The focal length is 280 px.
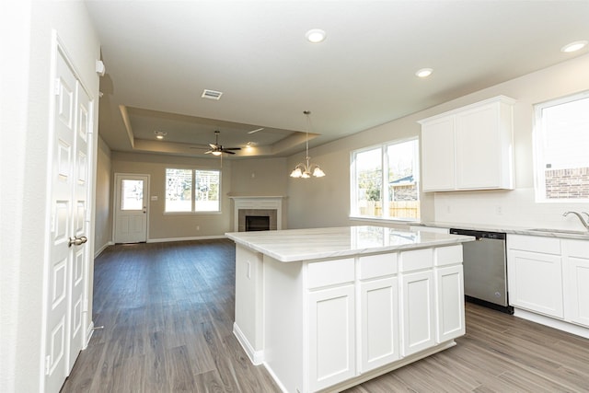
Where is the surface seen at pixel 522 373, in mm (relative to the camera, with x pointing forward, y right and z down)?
(1978, 1628, 1263)

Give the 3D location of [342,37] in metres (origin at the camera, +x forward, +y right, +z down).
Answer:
(2.45, 0.43, -1.41)

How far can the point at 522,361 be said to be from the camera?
6.98 feet

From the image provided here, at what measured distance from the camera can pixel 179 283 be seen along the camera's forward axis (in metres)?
4.18

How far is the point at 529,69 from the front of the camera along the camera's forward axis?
10.1 ft

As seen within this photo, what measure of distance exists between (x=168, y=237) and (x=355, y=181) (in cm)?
584

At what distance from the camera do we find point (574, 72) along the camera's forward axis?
2871 millimetres

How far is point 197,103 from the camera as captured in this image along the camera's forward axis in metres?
4.05

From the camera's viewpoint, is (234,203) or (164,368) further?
(234,203)

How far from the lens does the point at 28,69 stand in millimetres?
1200

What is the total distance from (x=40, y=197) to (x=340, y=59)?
8.75 ft

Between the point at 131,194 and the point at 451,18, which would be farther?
the point at 131,194

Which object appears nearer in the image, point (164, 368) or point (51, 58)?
point (51, 58)

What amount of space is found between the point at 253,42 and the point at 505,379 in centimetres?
329

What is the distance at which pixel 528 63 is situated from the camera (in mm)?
2965

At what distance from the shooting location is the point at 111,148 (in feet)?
24.0

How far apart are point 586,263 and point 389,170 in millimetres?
3045

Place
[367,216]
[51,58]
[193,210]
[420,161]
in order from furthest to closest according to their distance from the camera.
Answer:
[193,210], [367,216], [420,161], [51,58]

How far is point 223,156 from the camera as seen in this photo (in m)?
8.82

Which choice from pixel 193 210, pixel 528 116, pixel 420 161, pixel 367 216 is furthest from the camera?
pixel 193 210

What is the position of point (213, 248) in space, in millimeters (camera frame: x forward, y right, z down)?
(7223, -2102, 1345)

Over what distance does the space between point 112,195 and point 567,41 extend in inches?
361

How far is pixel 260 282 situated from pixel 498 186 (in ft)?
9.65
